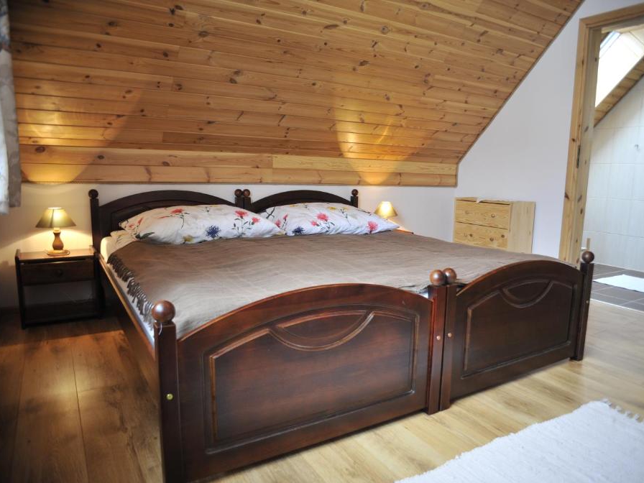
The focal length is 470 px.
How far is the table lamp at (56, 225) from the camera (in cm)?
290.6
